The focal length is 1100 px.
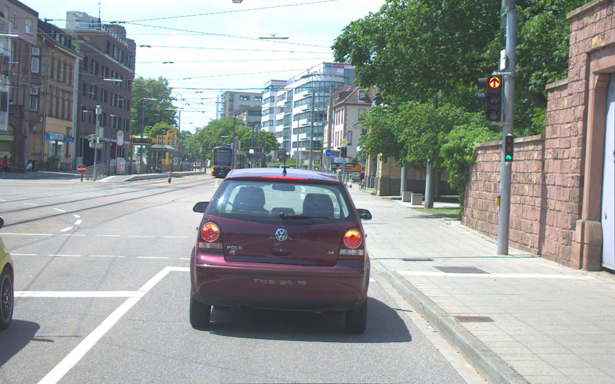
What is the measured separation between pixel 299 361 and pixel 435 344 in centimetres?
144

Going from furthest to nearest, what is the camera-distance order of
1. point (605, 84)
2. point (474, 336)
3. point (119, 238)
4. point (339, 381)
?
point (119, 238), point (605, 84), point (474, 336), point (339, 381)

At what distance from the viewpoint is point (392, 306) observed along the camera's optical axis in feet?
39.9

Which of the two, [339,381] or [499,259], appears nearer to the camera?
[339,381]

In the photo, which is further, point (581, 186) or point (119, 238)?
point (119, 238)

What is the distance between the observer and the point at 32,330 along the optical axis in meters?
9.68

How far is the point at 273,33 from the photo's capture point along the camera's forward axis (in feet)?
206

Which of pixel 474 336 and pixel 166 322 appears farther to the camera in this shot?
pixel 166 322

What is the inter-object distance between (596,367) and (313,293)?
255cm

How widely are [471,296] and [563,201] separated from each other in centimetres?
633

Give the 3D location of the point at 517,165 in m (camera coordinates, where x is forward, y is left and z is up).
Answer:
(19.12, -3.69, 0.40)

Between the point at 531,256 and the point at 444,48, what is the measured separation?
1304 centimetres

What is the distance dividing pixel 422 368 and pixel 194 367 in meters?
1.73

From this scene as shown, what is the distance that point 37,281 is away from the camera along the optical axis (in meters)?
13.2

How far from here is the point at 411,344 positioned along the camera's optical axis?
9.54 m

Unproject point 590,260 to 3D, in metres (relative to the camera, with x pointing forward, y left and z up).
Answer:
(16.16, -4.19, -1.05)

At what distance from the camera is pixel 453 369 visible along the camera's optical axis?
27.5ft

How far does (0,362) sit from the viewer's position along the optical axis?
8198 millimetres

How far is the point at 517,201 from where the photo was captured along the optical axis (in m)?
19.1

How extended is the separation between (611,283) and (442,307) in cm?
414

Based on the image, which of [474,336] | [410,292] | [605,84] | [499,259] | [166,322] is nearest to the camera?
[474,336]

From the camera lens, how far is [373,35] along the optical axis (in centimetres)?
3085

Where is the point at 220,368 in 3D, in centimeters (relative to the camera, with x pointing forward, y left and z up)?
(818, 64, -133)
